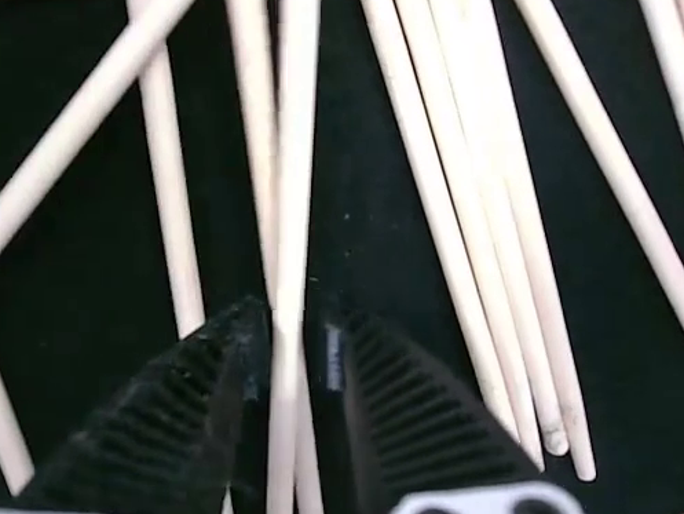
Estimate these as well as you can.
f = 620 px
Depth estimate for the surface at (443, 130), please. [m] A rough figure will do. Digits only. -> 0.13
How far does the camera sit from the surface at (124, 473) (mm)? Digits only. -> 86
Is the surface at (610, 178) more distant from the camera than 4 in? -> yes
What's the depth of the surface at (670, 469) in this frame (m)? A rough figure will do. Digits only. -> 0.16
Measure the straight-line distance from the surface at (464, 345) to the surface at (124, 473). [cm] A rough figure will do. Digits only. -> 8
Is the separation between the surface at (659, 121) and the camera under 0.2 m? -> yes
